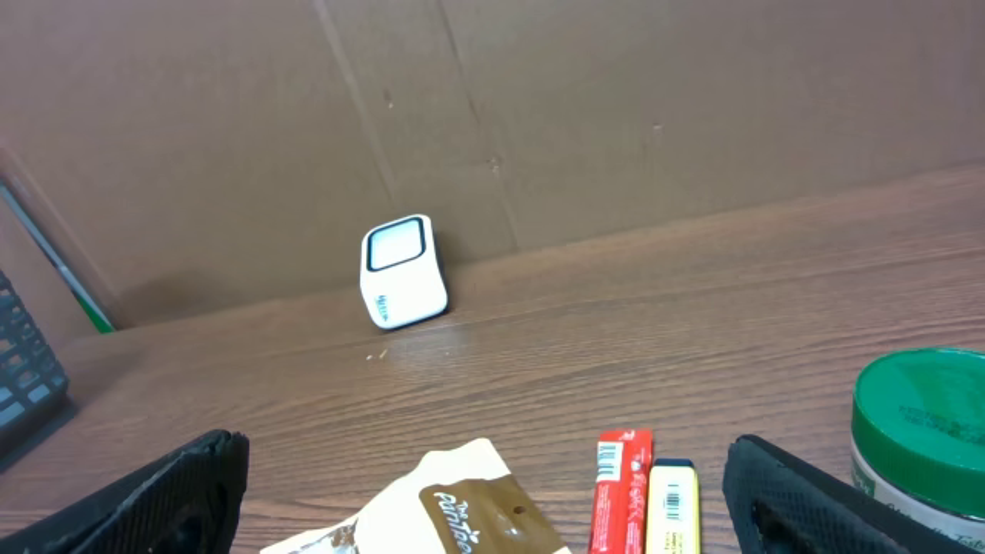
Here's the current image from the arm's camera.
Prompt: For the fingertips to meet the snack bag at (456, 508), what sideways, vertical and forward/back shift is required?
Response: Left by 1.9 centimeters / down by 17.1 centimeters / forward by 13.4 centimeters

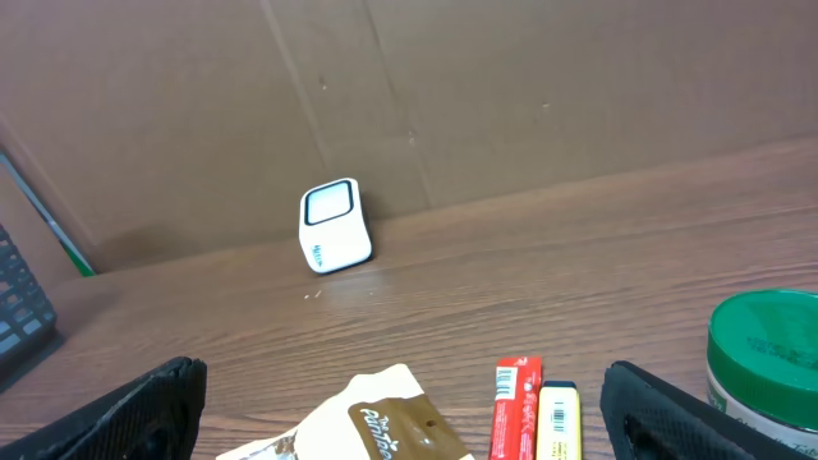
Prompt: For the fingertips to meet the snack bag at (378, 422), what sideways, vertical and forward/back shift is required?
Response: Left by 1.9 centimeters / down by 17.1 centimeters / forward by 13.4 centimeters

